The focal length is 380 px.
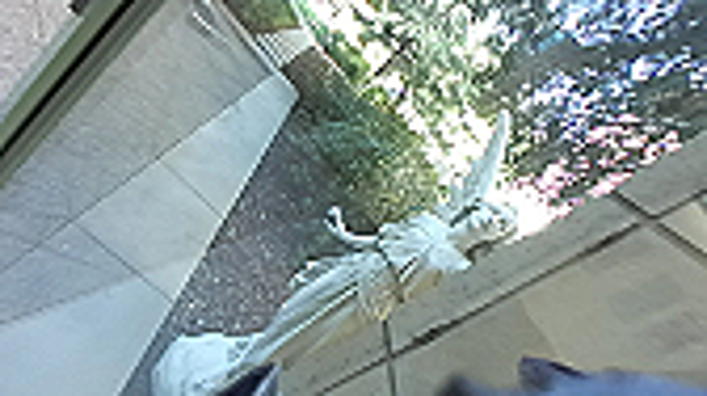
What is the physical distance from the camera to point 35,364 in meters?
1.024

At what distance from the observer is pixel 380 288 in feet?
2.976

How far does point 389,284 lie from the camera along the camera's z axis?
90.5 centimetres

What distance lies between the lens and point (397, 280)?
89.9 cm

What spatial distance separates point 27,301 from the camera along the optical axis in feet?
3.282

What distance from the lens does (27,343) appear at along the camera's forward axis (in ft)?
3.340

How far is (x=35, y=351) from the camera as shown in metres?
1.020

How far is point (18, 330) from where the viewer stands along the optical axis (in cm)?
101.1

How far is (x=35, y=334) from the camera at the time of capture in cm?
101.6
